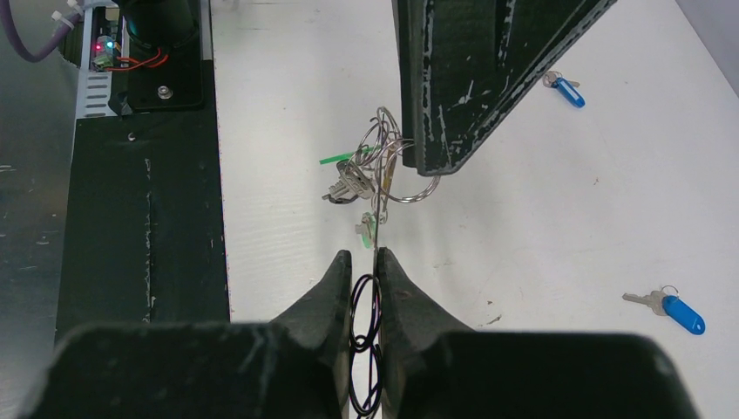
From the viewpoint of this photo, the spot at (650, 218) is 0.424m away.
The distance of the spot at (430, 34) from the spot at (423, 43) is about 0.003m.
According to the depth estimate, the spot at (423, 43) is 0.108m from the camera.
